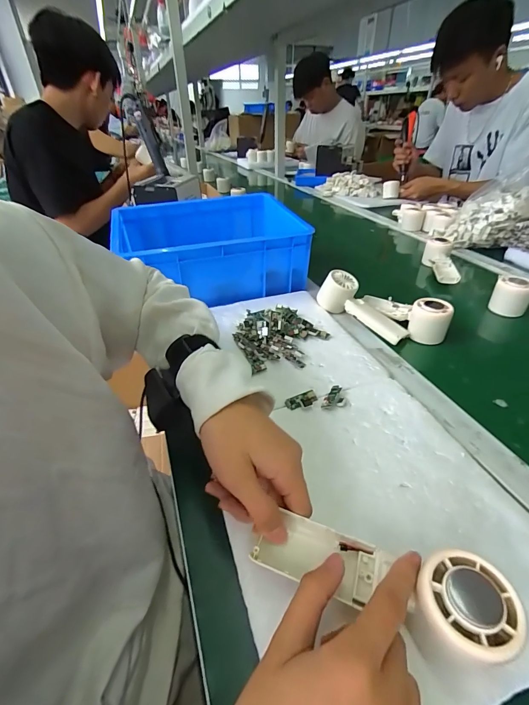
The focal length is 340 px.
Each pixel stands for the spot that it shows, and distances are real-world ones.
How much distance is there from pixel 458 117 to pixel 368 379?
1232 mm

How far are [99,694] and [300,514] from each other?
0.691ft

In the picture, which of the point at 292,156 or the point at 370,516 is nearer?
the point at 370,516

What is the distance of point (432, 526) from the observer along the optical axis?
11.08 inches

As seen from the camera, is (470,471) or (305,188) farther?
(305,188)

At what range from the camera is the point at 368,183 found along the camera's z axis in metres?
1.258

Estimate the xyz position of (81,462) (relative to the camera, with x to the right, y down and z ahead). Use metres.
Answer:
(-0.137, 0.082, 0.250)

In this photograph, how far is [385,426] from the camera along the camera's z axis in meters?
0.370

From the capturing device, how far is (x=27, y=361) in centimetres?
20.8

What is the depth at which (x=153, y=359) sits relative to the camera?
0.359 metres

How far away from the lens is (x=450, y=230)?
0.830 metres

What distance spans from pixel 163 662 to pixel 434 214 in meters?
1.043

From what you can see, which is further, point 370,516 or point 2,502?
point 370,516

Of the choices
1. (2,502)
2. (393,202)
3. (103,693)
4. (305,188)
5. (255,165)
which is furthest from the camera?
(255,165)

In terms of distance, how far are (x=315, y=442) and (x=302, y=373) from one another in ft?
0.385

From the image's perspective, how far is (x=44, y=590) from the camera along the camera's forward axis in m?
0.232

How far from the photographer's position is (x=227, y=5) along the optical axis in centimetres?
77.7

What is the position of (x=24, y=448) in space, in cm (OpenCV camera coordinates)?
(-15.2, 6.1, 21.3)

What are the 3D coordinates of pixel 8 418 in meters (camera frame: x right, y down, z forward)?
(-0.154, 0.040, 0.202)

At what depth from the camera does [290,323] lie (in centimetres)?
50.5

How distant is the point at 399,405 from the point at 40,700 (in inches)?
15.71

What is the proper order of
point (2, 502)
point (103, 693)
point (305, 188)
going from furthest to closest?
point (305, 188), point (103, 693), point (2, 502)

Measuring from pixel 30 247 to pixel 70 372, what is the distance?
0.287ft
